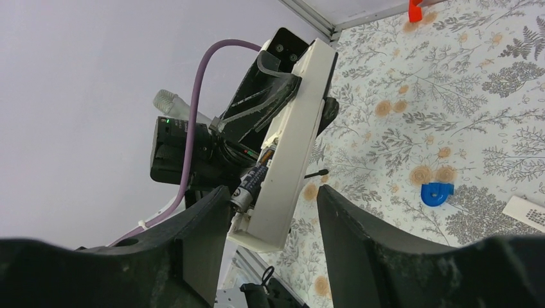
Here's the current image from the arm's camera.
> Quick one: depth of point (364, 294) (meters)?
0.072
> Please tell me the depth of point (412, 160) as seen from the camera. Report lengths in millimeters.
515
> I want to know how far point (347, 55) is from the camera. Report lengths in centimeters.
76.2
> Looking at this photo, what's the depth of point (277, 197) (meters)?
0.142
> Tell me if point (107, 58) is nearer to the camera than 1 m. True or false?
true
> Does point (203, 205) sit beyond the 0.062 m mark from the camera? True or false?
true
